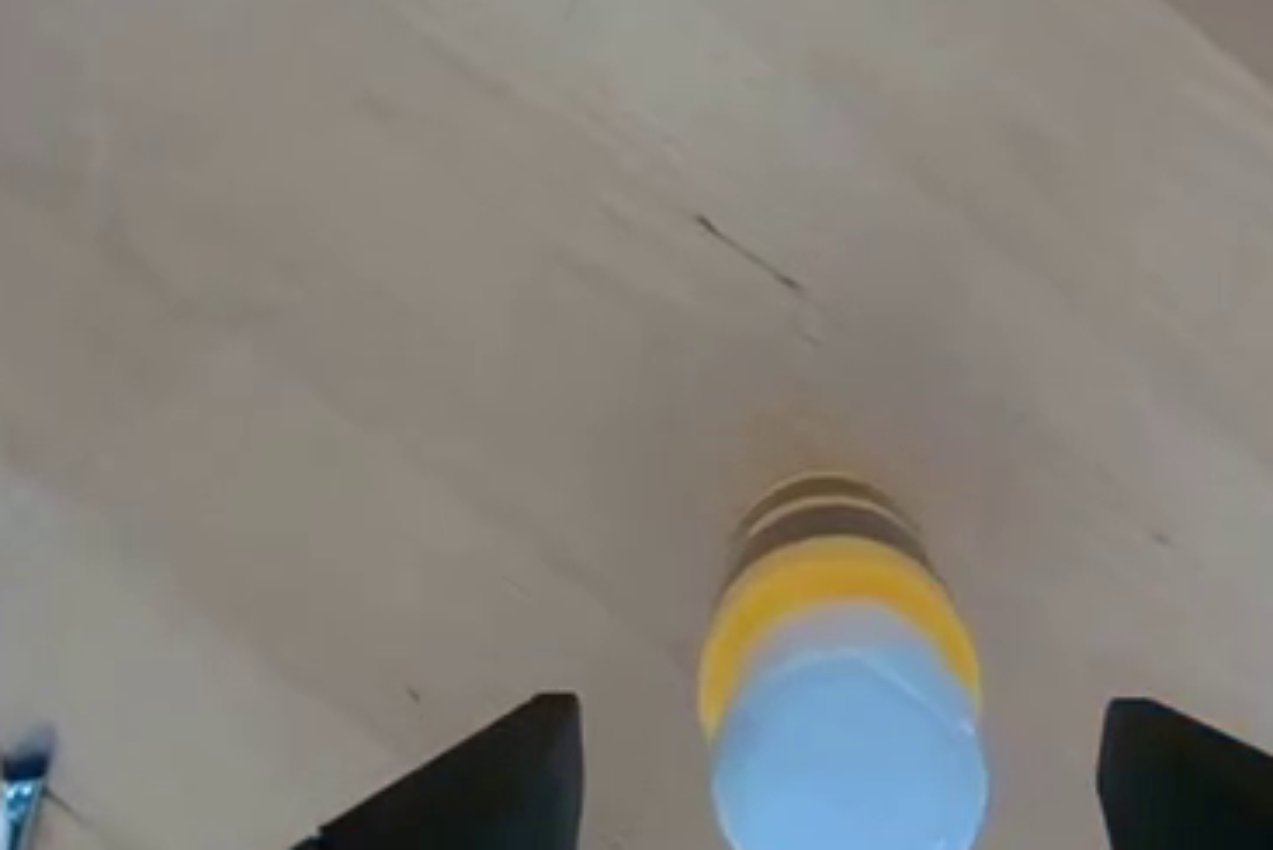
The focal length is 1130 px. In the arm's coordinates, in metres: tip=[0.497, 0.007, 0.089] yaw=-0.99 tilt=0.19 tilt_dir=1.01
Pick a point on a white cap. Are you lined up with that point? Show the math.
White cap: at (841, 719)
Where the gripper would land: (855, 744)
Gap right in the picture ~ -0.002 m
Gap up in the picture ~ 0.002 m
Picture right, in the arm's axes = (cos(yaw), sin(yaw)) = (cos(-0.99), sin(-0.99)) = (0.549, -0.836)
Picture up, in the arm's axes = (-sin(yaw), cos(yaw)) = (0.836, 0.549)
Move = gap right * picture right + gap up * picture up = -0.002 * (0.549, -0.836) + 0.002 * (0.836, 0.549) = (0.001, 0.003) m
Target = tip + move = (0.497, 0.007) + (0.001, 0.003) = (0.498, 0.010) m
Length of the move = sqrt(0.001**2 + 0.003**2) = 0.003 m
Lined up (within 0.02 m)? 0.003 < 0.02, so yes
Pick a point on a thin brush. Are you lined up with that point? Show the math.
Thin brush: at (8, 837)
Where the gripper would land: (855, 744)
Gap right in the picture ~ -0.164 m
Gap up in the picture ~ -0.059 m
Picture right, in the arm's axes = (cos(yaw), sin(yaw)) = (cos(-0.99), sin(-0.99)) = (0.549, -0.836)
Picture up, in the arm's axes = (-sin(yaw), cos(yaw)) = (0.836, 0.549)
Move = gap right * picture right + gap up * picture up = -0.164 * (0.549, -0.836) + (-0.059) * (0.836, 0.549) = (-0.139, 0.105) m
Target = tip + move = (0.497, 0.007) + (-0.139, 0.105) = (0.358, 0.112) m
Length of the move = sqrt((-0.139)**2 + 0.105**2) = 0.174 m
Lined up (within 0.02 m)? 0.174 >= 0.02, so no
